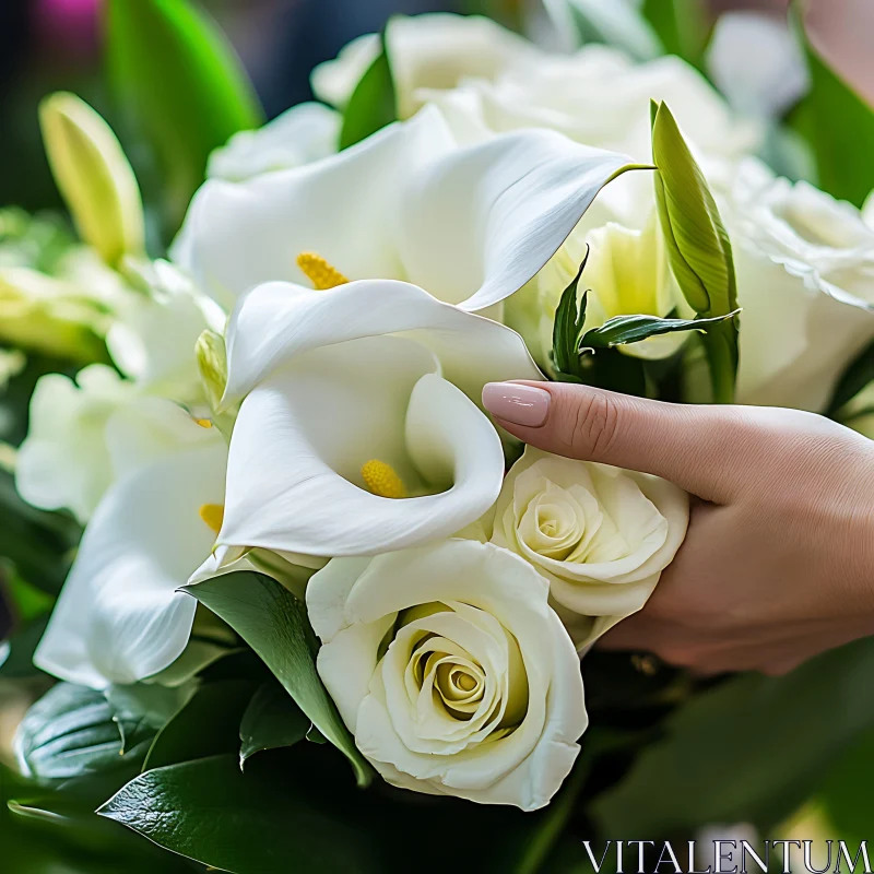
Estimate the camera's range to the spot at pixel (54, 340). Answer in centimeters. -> Approx. 38.0 cm.
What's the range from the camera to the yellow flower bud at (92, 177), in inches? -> Approx. 15.0 in.
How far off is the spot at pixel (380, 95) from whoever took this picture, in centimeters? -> Approx. 36.4 cm.
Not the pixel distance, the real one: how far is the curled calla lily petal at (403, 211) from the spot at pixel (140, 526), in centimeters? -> Approx. 9.0 cm.
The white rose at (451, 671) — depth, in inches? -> Approx. 10.8 in.
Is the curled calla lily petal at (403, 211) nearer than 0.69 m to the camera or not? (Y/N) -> Y.
